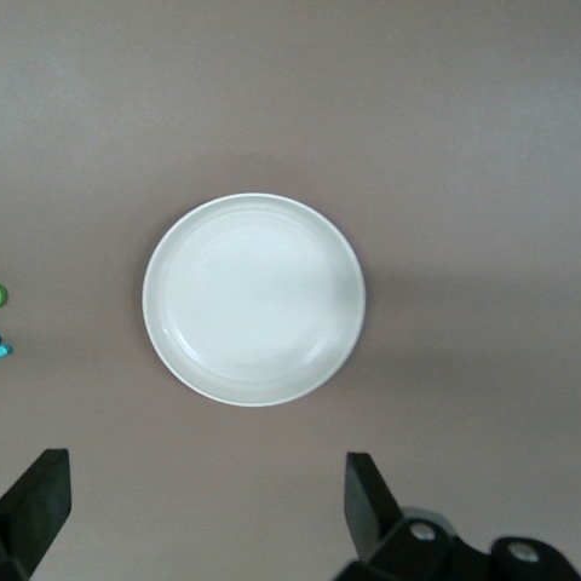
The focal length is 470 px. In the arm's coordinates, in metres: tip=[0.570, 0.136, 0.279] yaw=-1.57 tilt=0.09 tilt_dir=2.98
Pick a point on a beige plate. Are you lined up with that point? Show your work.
Beige plate: pixel (253, 300)
Where the gripper would land: (232, 294)
Error right in the picture ≈ 0.020 m
Error up in the picture ≈ -0.006 m
Picture right, in the arm's axes = (cos(yaw), sin(yaw)) = (cos(-1.57), sin(-1.57)) = (0.001, -1.000)
Picture up, in the arm's axes = (-sin(yaw), cos(yaw)) = (1.000, 0.001)
Move = error right · picture right + error up · picture up = 0.020 · (0.001, -1.000) + (-0.006) · (1.000, 0.001) = (-0.006, -0.020) m
Target = tip + move = (0.570, 0.136) + (-0.006, -0.020) = (0.564, 0.116) m
Length of the move = √((-0.006)² + (-0.020)²) = 0.021 m
Lined up (within 0.02 m)? 0.021 ≥ 0.02, so no
